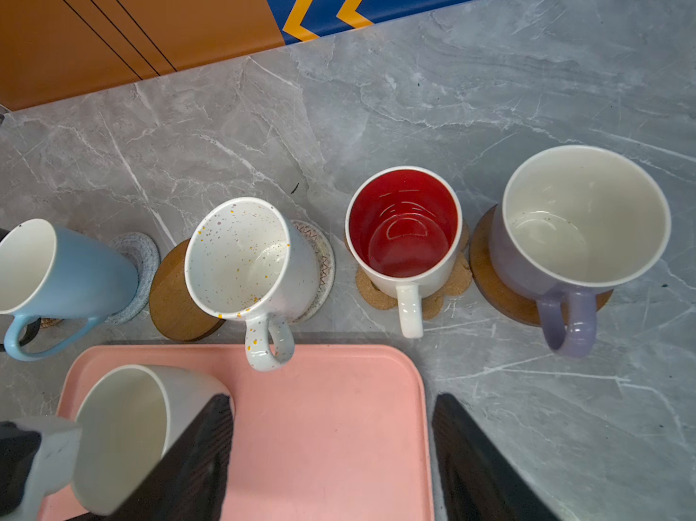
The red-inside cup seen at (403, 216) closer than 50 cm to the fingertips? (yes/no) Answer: Yes.
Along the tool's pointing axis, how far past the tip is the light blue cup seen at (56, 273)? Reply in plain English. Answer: Only counting the approach direction, the light blue cup seen at (56, 273) is forward of the fingertip plane by 0.178 m.
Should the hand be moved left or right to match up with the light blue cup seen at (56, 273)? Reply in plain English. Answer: To reach the light blue cup seen at (56, 273), the hand has to go left.
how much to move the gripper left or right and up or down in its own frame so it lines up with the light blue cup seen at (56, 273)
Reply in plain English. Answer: To line the gripper up with the light blue cup seen at (56, 273) in its own frame, it should move 0.248 m to the left and 0.075 m down.
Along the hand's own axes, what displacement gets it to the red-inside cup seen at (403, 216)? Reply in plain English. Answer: Using the gripper's own axes, the move from the fingertips to the red-inside cup seen at (403, 216) is 0.066 m to the right, 0.040 m down and 0.213 m forward.
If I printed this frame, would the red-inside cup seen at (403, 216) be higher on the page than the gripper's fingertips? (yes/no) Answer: Yes.
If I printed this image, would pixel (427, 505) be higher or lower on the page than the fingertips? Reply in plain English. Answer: Pixel (427, 505) is lower in the image.
